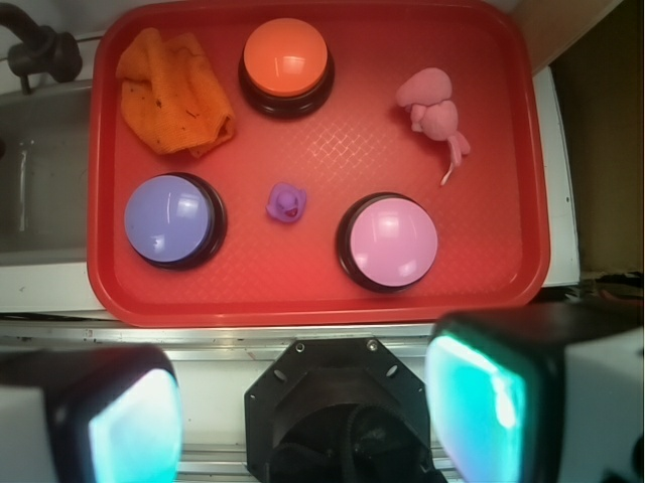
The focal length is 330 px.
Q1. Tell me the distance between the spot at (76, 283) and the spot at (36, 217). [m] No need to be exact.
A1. 0.08 meters

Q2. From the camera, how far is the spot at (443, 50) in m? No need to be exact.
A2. 0.32 meters

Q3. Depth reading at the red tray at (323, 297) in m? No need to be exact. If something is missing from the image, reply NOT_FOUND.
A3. 0.30 meters

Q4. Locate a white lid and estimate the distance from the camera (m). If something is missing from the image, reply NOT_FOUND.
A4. NOT_FOUND

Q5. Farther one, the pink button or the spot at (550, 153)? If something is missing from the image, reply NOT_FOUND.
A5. the spot at (550, 153)

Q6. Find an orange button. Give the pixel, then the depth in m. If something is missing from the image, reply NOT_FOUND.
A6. (287, 62), 0.27 meters

